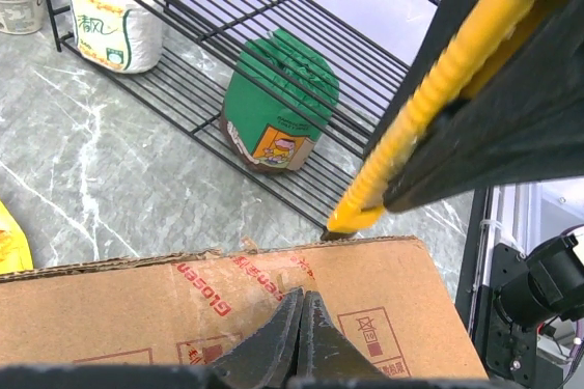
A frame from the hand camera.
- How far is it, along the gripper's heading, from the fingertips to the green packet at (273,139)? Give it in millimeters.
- In the pointing direction, the distance still to close between the jaws and the green packet at (273,139) is 303 millimeters.
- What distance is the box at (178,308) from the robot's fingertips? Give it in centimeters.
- From the fingertips, the distance to the box at (178,308) comes to 4 centimeters.
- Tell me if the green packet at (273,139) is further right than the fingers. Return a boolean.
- False
